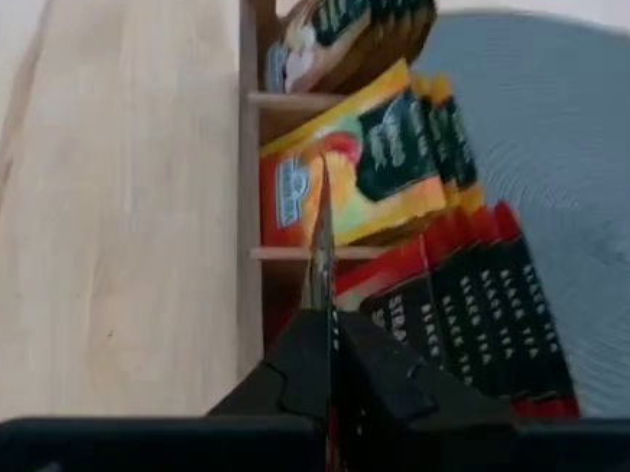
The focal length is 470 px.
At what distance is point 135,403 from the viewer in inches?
6.71

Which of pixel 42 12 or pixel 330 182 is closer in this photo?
pixel 330 182

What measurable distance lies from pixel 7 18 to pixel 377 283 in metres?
0.297

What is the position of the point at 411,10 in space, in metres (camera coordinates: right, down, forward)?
(0.038, -0.091, 0.193)

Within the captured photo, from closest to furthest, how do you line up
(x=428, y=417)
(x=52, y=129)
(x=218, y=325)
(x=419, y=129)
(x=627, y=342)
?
(x=428, y=417) → (x=419, y=129) → (x=218, y=325) → (x=627, y=342) → (x=52, y=129)

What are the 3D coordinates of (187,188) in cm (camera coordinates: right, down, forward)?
(-6.3, -2.3, 22.7)

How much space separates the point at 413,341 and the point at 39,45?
0.281m

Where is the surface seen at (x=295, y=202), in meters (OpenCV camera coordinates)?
(-0.008, -0.013, 0.183)

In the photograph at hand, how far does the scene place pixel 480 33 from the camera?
0.327 meters

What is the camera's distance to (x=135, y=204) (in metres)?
0.218

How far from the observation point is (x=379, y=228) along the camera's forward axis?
159 millimetres

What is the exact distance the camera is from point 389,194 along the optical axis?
0.162 metres

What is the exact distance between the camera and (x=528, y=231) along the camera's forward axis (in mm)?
239

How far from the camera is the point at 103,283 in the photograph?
0.638 ft

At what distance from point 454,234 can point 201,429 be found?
4.28 inches

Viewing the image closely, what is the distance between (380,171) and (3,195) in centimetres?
17.5

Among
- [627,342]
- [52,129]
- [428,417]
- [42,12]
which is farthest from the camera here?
[42,12]

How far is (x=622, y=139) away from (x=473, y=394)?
280 millimetres

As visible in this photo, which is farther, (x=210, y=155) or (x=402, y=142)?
(x=210, y=155)

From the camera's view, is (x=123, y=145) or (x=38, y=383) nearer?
(x=38, y=383)

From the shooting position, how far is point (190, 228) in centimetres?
21.5

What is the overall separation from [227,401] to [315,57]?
7.02 inches

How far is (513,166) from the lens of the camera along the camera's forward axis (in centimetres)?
26.2
